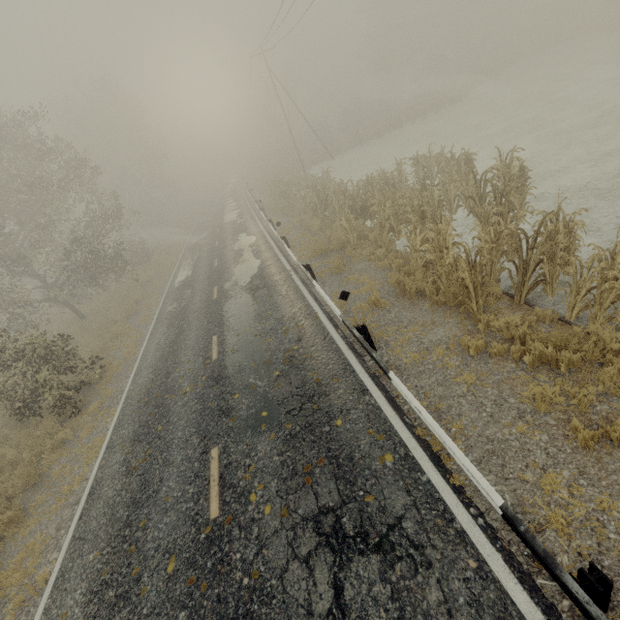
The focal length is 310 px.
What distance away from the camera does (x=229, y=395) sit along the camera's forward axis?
8078 mm

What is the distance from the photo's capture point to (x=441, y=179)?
43.6ft

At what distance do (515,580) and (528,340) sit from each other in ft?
12.0

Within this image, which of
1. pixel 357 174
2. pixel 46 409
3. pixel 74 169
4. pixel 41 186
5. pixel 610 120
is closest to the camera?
pixel 46 409

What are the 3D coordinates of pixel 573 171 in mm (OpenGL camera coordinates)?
(9724, 5104, -11461)

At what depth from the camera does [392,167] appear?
23812 millimetres

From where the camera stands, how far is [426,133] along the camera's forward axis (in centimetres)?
2791

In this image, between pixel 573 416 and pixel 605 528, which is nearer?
pixel 605 528

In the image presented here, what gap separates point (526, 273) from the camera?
6719mm

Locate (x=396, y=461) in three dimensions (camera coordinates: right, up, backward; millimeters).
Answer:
(1408, -2463, -5035)

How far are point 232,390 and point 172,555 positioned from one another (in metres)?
3.58

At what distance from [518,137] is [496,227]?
14.2m

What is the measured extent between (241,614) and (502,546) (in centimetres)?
350

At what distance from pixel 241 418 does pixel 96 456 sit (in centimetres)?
493

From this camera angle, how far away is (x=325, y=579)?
4105 mm

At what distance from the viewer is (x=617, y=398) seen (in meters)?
4.61

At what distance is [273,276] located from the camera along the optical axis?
539 inches

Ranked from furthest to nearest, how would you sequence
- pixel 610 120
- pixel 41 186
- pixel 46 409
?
pixel 41 186 > pixel 610 120 > pixel 46 409

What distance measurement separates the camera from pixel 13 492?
895cm

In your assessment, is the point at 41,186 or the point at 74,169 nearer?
the point at 41,186

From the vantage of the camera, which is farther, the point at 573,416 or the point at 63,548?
the point at 63,548
